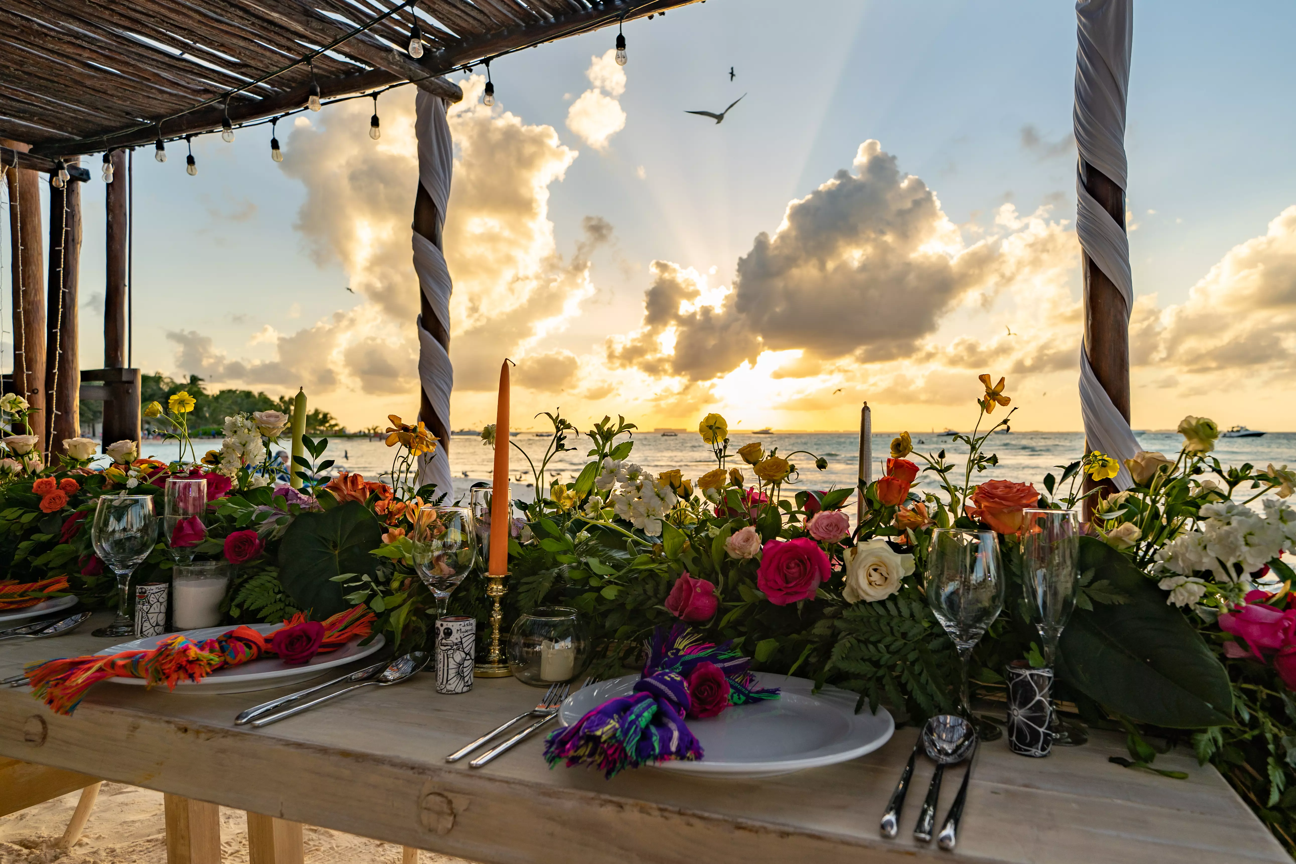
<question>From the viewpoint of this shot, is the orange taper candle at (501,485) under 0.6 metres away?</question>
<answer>no</answer>
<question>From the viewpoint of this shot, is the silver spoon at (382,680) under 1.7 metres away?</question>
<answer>yes</answer>
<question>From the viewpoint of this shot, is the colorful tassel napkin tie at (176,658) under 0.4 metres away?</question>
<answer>no</answer>
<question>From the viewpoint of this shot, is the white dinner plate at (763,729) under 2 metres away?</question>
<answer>yes</answer>
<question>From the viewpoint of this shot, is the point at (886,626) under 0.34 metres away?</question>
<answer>no</answer>
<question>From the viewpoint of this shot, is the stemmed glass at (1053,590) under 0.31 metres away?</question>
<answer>no</answer>
